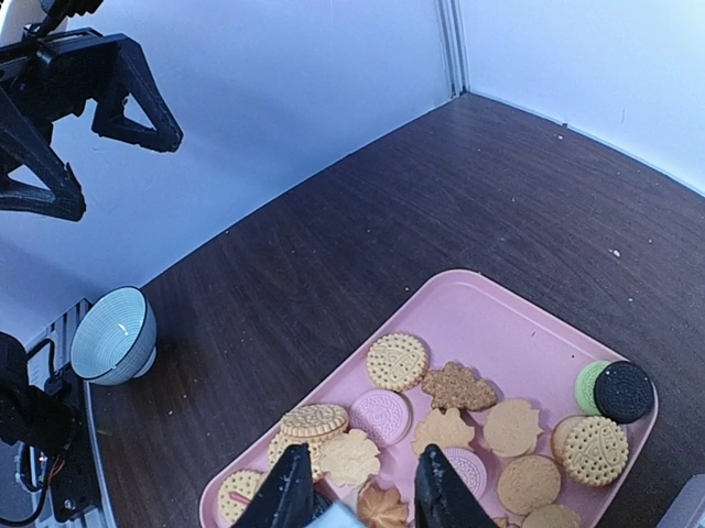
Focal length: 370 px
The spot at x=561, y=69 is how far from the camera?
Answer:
That's 0.433 metres.
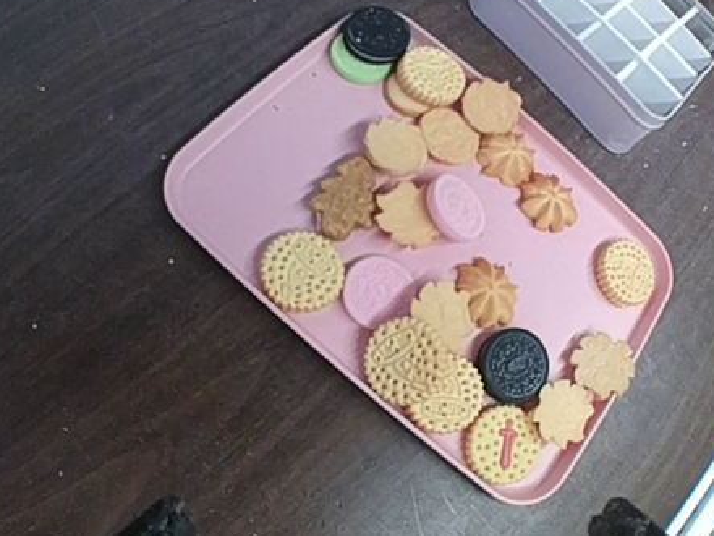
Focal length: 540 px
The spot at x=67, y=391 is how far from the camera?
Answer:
That's 0.277 metres.
